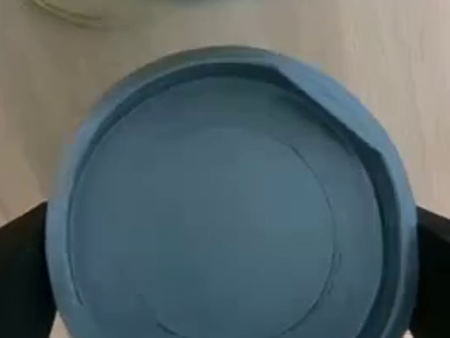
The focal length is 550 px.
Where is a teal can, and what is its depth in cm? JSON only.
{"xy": [233, 235], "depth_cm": 9.4}
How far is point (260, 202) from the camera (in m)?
0.10
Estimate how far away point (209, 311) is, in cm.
9.3
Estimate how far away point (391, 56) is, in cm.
17.2
